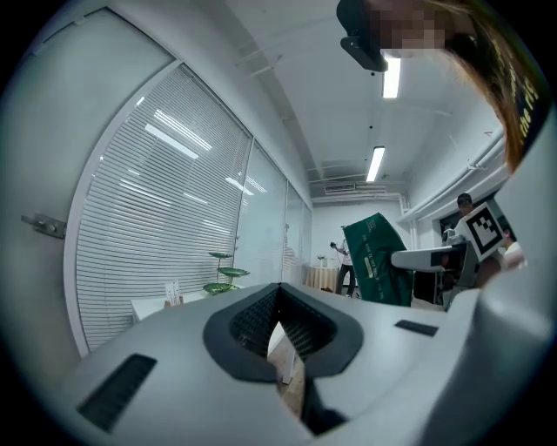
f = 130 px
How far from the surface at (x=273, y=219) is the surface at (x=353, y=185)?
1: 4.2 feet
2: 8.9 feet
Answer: 2: 8.9 feet
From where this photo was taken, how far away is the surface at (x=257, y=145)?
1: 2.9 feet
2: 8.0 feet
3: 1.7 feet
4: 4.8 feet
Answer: 4: 4.8 feet
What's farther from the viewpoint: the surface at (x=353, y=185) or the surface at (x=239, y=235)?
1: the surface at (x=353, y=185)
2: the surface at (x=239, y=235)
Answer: 1: the surface at (x=353, y=185)
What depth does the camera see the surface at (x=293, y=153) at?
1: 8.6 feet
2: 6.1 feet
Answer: 1: 8.6 feet
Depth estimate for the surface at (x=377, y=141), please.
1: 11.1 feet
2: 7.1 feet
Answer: 2: 7.1 feet
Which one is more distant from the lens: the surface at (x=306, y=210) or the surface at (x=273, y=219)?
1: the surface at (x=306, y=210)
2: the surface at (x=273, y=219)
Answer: 1: the surface at (x=306, y=210)
